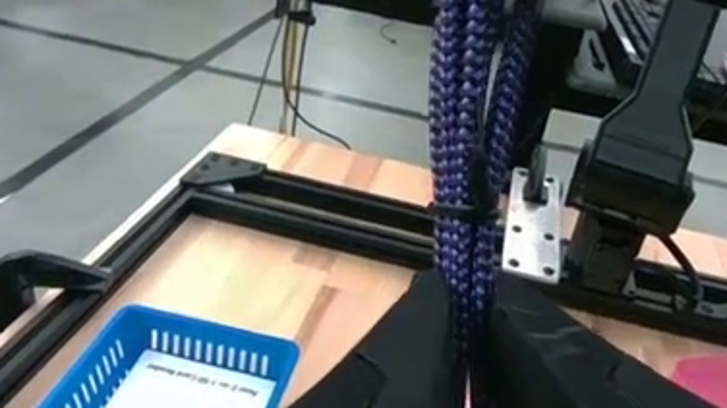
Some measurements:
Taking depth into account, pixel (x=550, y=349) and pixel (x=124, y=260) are 0.48 metres apart.
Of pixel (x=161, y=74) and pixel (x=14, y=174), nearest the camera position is pixel (x=14, y=174).
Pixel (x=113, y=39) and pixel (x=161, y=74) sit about 0.49 metres from each other.
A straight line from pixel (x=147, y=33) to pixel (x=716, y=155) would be 2.96 metres long.
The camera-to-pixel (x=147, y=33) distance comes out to 3.43 metres.
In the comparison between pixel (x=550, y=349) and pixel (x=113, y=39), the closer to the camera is pixel (x=550, y=349).
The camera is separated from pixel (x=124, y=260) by 0.50 metres.
